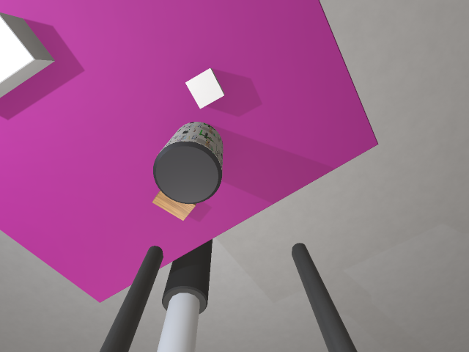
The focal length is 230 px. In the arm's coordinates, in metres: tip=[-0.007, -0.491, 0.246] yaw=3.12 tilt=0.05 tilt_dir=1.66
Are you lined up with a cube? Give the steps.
Cube: pixel (205, 88)
Going straight down, the gripper lands at: (226, 152)
Gap right in the picture ~ -0.025 m
Gap up in the picture ~ 0.094 m
Picture right, in the arm's axes = (cos(yaw), sin(yaw)) = (cos(3.12), sin(3.12)) = (-1.000, 0.022)
Picture up, in the arm's axes = (-sin(yaw), cos(yaw)) = (-0.022, -1.000)
Move = gap right * picture right + gap up * picture up = -0.025 * (-1.000, 0.022) + 0.094 * (-0.022, -1.000) = (0.023, -0.095) m
Target = tip + move = (-0.007, -0.491) + (0.023, -0.095) = (0.016, -0.586) m
Length of the move = sqrt(0.023**2 + (-0.095)**2) = 0.098 m
Lined up (within 0.02 m)? 0.098 >= 0.02, so no
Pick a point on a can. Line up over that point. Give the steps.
Can: pixel (190, 164)
Going straight down, the gripper lands at: (226, 152)
Gap right in the picture ~ -0.038 m
Gap up in the picture ~ 0.024 m, ignoring height (the point only appears below the landing spot because of the viewpoint)
Picture right, in the arm's axes = (cos(yaw), sin(yaw)) = (cos(3.12), sin(3.12)) = (-1.000, 0.022)
Picture up, in the arm's axes = (-sin(yaw), cos(yaw)) = (-0.022, -1.000)
Move = gap right * picture right + gap up * picture up = -0.038 * (-1.000, 0.022) + 0.024 * (-0.022, -1.000) = (0.037, -0.025) m
Target = tip + move = (-0.007, -0.491) + (0.037, -0.025) = (0.030, -0.516) m
Length of the move = sqrt(0.037**2 + (-0.025)**2) = 0.045 m
Lined up before the move (within 0.02 m)? 0.045 >= 0.02, so no
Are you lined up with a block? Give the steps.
Block: pixel (173, 206)
Going straight down, the gripper lands at: (226, 152)
Gap right in the picture ~ -0.085 m
Gap up in the picture ~ -0.082 m
Picture right, in the arm's axes = (cos(yaw), sin(yaw)) = (cos(3.12), sin(3.12)) = (-1.000, 0.022)
Picture up, in the arm's axes = (-sin(yaw), cos(yaw)) = (-0.022, -1.000)
Move = gap right * picture right + gap up * picture up = -0.085 * (-1.000, 0.022) + (-0.082) * (-0.022, -1.000) = (0.087, 0.080) m
Target = tip + move = (-0.007, -0.491) + (0.087, 0.080) = (0.080, -0.411) m
Length of the move = sqrt(0.087**2 + 0.080**2) = 0.118 m
Lined up (within 0.02 m)? 0.118 >= 0.02, so no
